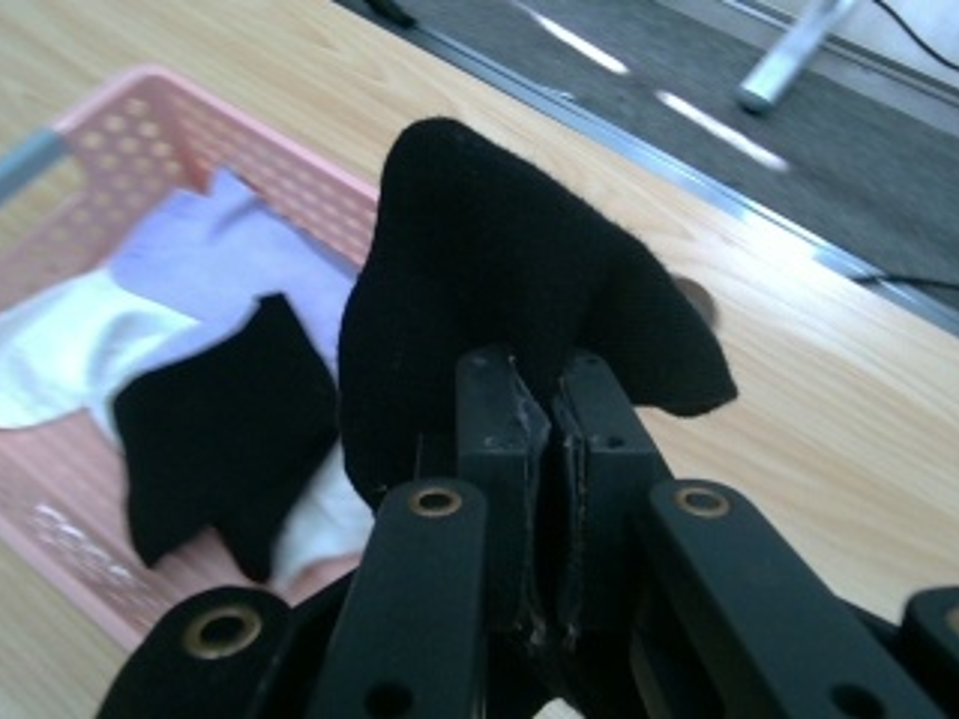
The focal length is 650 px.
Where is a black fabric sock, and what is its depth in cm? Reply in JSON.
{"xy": [226, 414], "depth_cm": 31.9}
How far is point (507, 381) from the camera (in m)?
0.095
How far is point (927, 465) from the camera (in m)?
0.352
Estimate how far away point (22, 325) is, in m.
0.356
